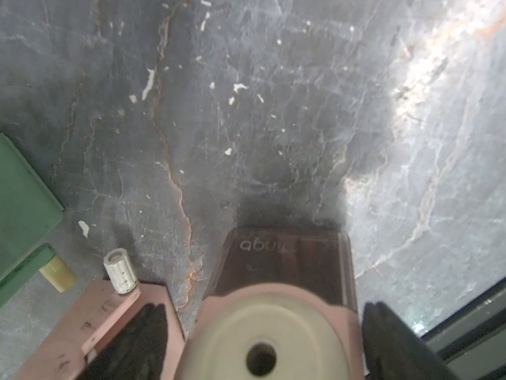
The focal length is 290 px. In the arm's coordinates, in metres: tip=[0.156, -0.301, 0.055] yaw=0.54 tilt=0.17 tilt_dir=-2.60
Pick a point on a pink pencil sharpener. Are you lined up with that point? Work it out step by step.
Pink pencil sharpener: at (268, 356)
Where the gripper would land: (262, 315)
Error right in the picture ≈ 0.004 m
Error up in the picture ≈ 0.000 m
Picture right, in the arm's axes = (cos(yaw), sin(yaw)) = (cos(0.54), sin(0.54)) = (0.858, 0.514)
Picture up, in the arm's axes = (-sin(yaw), cos(yaw)) = (-0.514, 0.858)
Move = error right · picture right + error up · picture up = 0.004 · (0.858, 0.514) + 0.000 · (-0.514, 0.858) = (0.003, 0.002) m
New position = tip + move = (0.156, -0.301) + (0.003, 0.002) = (0.159, -0.299) m
Length of the move = √(0.003² + 0.002²) = 0.004 m
Lined up (within 0.02 m)? 0.004 < 0.02, so yes
